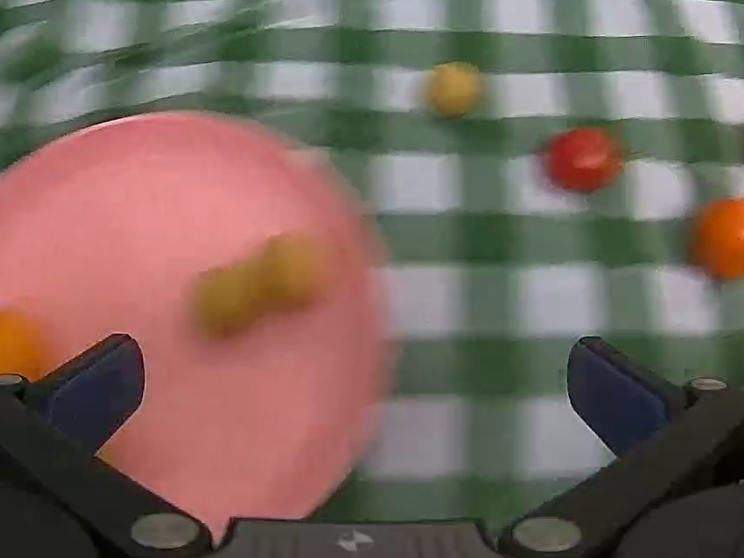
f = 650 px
If someone blew on the pink plate at x=167, y=212 from the side facing away from the middle of the photo, which way would it drift in the image, left or right? Answer in JSON.

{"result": "right"}

If the box drawn around the orange fruit at x=3, y=345 is expanded until it covers the yellow-green fruit at x=453, y=87 too, which vertical edge of the box stays where it was, the right or left one? Answer in JSON.

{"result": "left"}

If the image were mirrored left to right before planning, on which side, left or right, would the pink plate at x=167, y=212 appear? Answer in JSON.

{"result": "right"}

A vertical partition drawn in the image halfway between the orange fruit at x=3, y=345 and the yellow-green fruit at x=453, y=87 splits the picture in two. Which part holds the orange fruit at x=3, y=345: left or right? Answer in JSON.

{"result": "left"}

